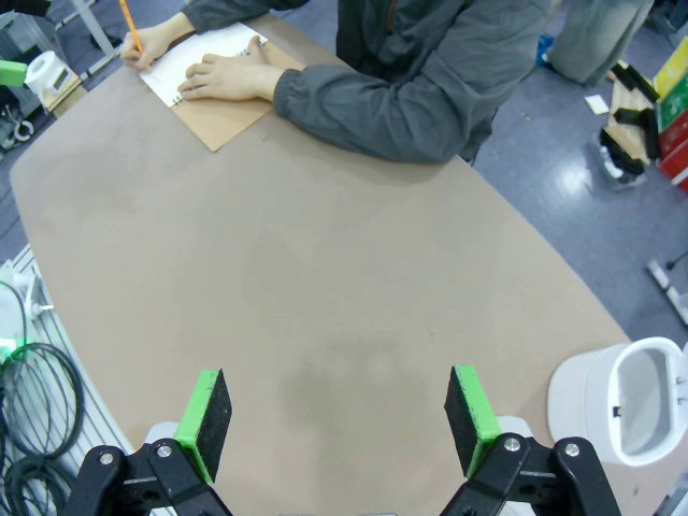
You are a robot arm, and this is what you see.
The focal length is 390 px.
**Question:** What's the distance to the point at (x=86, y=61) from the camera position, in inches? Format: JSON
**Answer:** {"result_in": 68.7}

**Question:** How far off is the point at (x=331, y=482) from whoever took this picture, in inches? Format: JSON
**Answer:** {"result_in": 16.0}

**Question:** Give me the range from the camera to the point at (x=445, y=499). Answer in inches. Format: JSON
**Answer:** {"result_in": 15.6}

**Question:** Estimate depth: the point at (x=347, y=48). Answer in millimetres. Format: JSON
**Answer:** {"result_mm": 684}

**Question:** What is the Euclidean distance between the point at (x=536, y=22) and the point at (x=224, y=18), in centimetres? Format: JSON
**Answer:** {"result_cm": 52.6}

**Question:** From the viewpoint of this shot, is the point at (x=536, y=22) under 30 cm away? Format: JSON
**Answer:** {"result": false}

